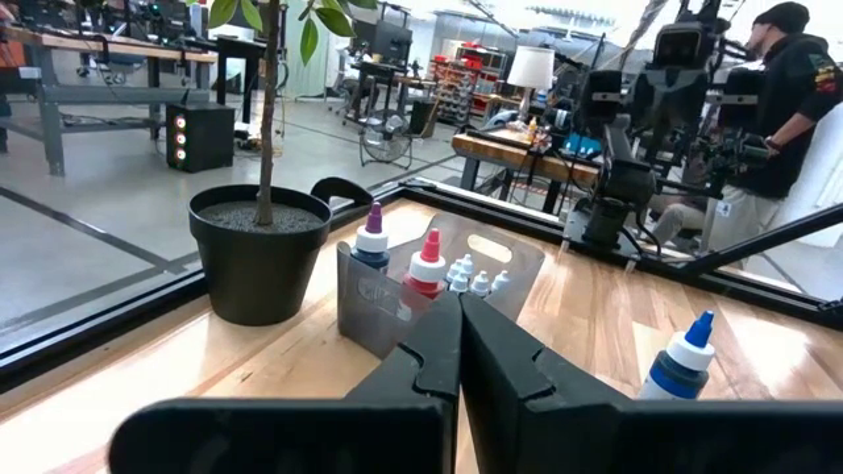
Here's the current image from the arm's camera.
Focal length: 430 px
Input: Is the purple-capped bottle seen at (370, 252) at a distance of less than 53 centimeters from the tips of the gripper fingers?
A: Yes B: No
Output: A
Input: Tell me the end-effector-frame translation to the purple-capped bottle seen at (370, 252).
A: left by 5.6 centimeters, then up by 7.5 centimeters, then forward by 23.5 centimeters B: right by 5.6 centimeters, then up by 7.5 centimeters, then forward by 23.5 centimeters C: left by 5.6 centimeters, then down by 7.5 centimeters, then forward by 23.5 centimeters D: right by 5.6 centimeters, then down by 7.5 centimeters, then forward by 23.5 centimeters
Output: C
